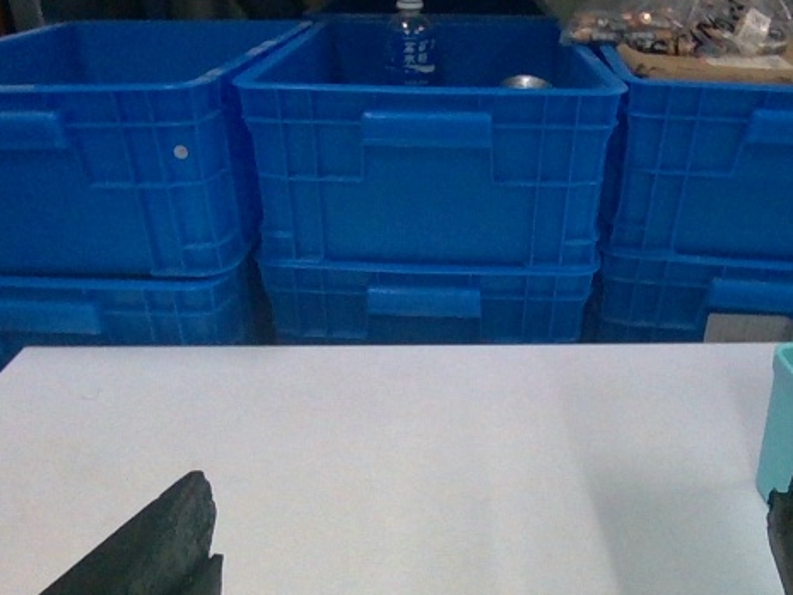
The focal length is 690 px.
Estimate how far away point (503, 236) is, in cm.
60.8
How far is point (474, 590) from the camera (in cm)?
38.2
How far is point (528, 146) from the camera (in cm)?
56.3
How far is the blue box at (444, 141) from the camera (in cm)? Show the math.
Real size ≈ 28.8 cm
Opposite edges: (256, 138), (606, 144)
Apparent size = sqrt((606 - 256)^2 + (144 - 138)^2) = 350 px
Distance from the camera = focal length * real size / apparent size = 690 * 28.8 / 350 = 56.8 cm
